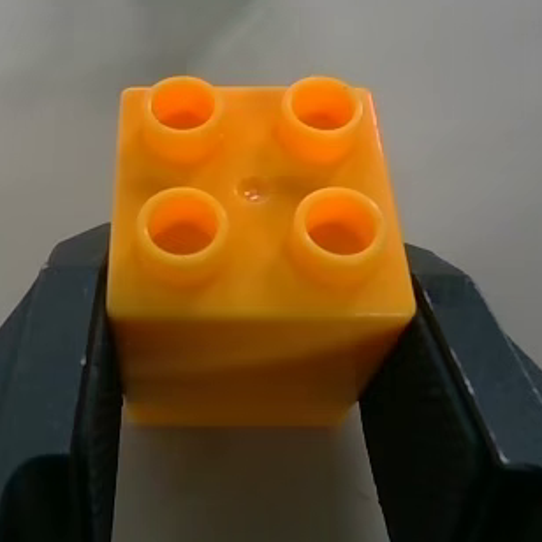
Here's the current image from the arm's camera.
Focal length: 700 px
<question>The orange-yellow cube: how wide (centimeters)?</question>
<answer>roughly 3.2 centimeters</answer>
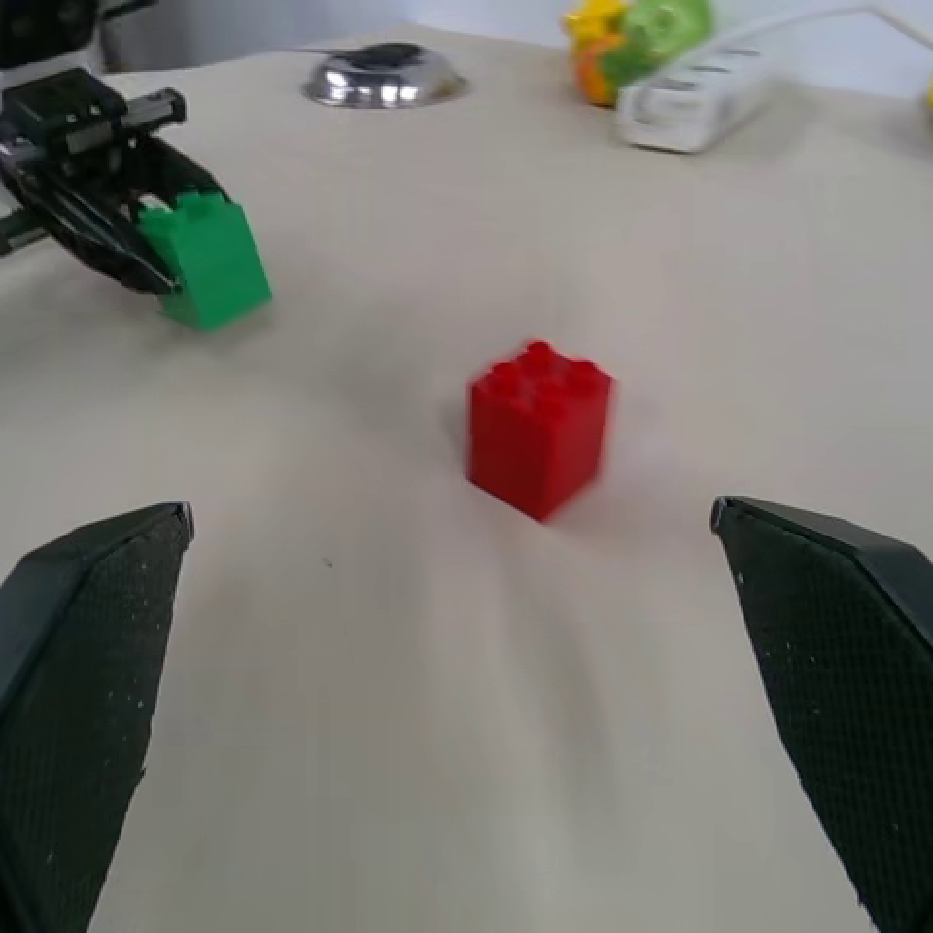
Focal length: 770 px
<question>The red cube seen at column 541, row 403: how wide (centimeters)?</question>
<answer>roughly 4.1 centimeters</answer>
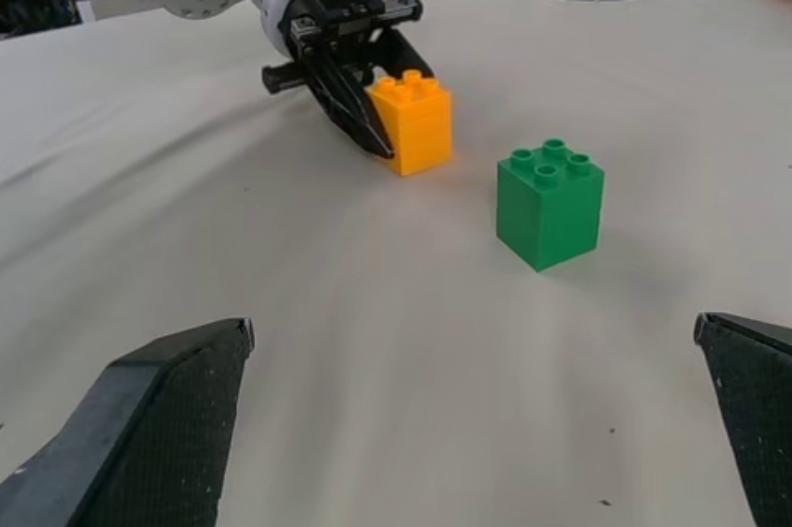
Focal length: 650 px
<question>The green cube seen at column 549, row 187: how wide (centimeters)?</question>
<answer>roughly 4.3 centimeters</answer>
